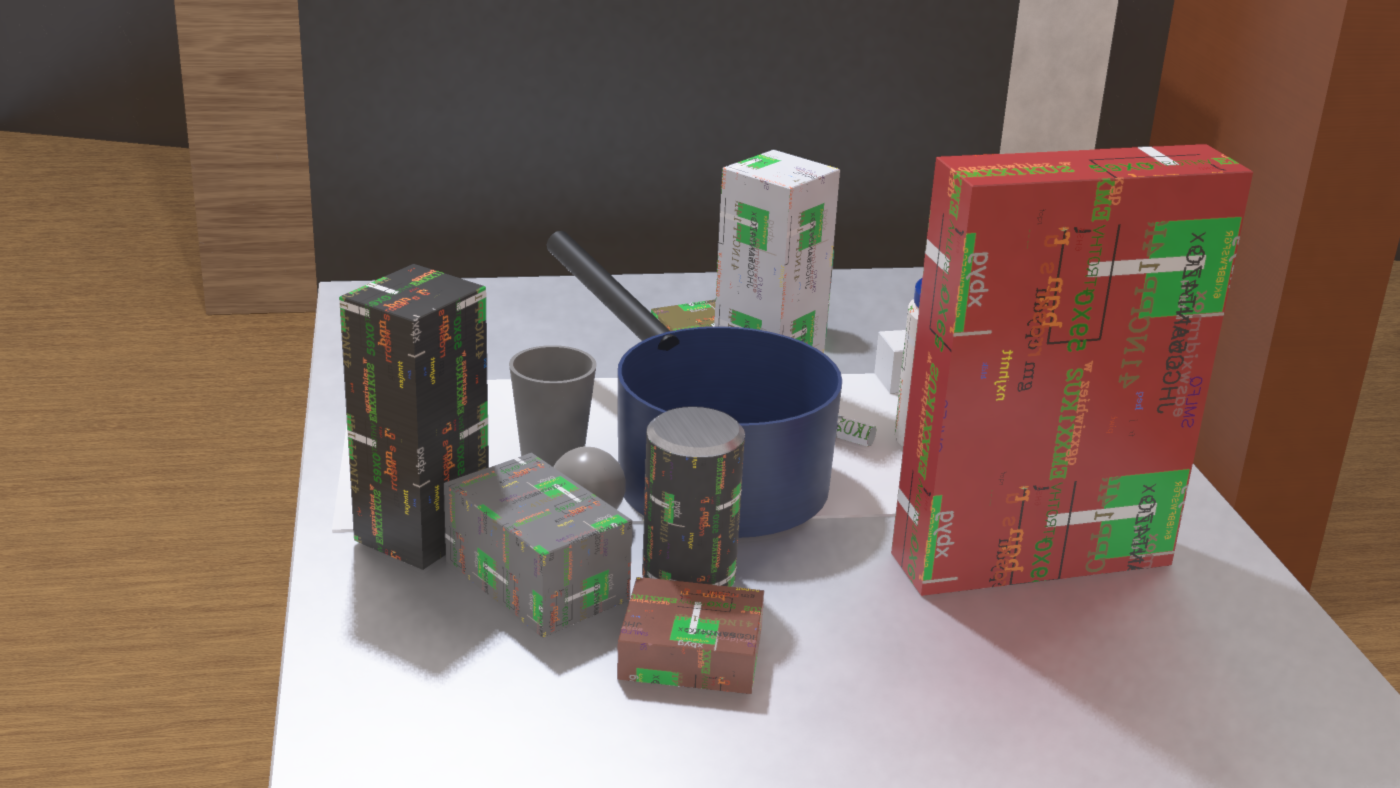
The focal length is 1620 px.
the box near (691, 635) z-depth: 102.7 cm.
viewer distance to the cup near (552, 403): 120.6 cm.
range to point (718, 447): 106.3 cm.
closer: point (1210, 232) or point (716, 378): Point (1210, 232).
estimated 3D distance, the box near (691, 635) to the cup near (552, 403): 25.3 cm.
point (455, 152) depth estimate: 166.9 cm.
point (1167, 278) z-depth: 106.9 cm.
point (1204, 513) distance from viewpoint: 125.6 cm.
